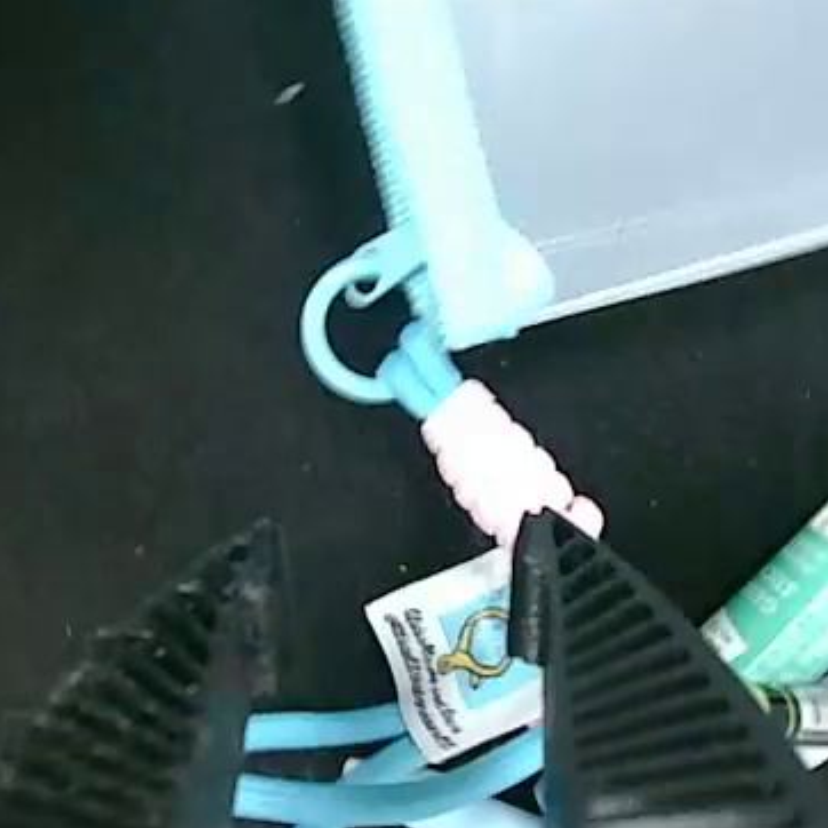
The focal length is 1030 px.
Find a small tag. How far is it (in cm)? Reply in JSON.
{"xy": [465, 691], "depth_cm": 17.9}
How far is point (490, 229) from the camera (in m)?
0.152
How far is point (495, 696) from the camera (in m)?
0.178
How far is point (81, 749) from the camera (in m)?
0.094
